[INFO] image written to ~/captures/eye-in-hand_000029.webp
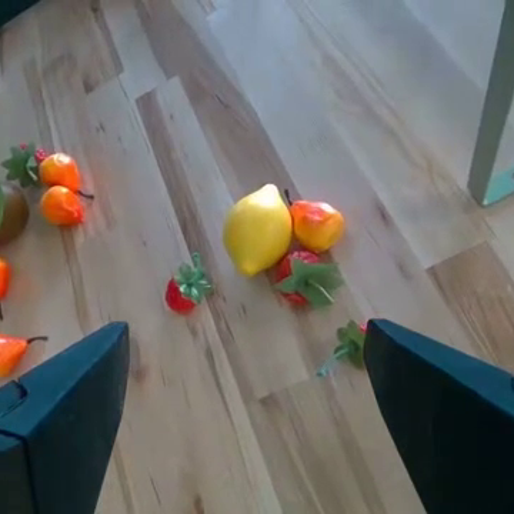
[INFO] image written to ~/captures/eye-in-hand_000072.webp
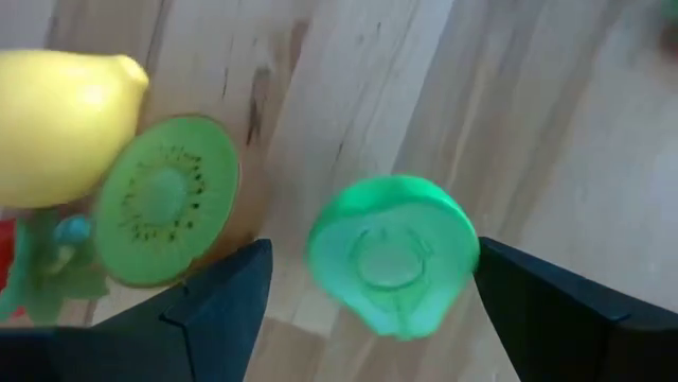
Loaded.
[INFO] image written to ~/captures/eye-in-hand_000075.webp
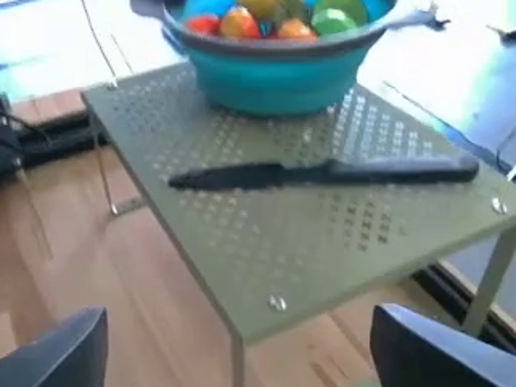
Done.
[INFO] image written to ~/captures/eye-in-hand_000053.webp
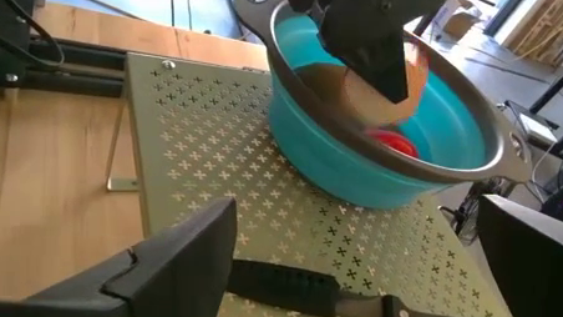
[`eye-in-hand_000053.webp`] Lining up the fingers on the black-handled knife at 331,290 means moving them 0.8cm to the left and 10.1cm down.
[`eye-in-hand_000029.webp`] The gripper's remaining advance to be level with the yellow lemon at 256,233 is 17.3cm.
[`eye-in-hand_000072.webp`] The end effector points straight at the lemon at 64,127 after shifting 8.3cm to the left and 4.0cm up.
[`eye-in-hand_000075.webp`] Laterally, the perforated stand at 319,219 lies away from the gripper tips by 6.8cm to the right.
